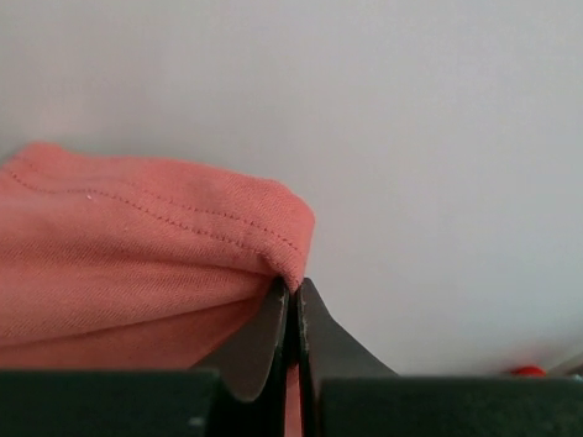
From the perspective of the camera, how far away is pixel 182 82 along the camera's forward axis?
0.152m

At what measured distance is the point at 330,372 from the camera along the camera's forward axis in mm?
80

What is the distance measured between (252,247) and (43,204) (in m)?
0.066

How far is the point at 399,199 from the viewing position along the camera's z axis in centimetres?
21.5

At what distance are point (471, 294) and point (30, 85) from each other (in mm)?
260

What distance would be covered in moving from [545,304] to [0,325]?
326mm

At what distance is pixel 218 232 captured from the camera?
0.488 ft

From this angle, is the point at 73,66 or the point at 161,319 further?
the point at 161,319

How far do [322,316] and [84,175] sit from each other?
0.306ft

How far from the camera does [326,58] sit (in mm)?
156

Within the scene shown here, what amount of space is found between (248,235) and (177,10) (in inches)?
2.62

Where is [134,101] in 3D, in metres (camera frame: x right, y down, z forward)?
(-0.049, -0.037, 0.154)

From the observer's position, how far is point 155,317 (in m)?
0.159

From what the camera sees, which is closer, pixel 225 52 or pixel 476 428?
pixel 476 428

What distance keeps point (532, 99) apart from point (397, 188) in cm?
6.3

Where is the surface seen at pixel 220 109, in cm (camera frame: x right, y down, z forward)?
(-2.3, -3.6, 16.2)

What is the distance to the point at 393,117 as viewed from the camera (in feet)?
0.588

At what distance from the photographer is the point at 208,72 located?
0.496 feet

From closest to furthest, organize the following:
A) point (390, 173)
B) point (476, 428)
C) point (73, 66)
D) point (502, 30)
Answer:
1. point (476, 428)
2. point (73, 66)
3. point (502, 30)
4. point (390, 173)

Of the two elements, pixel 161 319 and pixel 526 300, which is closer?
pixel 161 319

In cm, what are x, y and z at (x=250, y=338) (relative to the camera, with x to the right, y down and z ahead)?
(-0.8, 2.4, 9.7)

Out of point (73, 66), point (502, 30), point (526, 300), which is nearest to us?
point (73, 66)

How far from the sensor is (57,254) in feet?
0.503
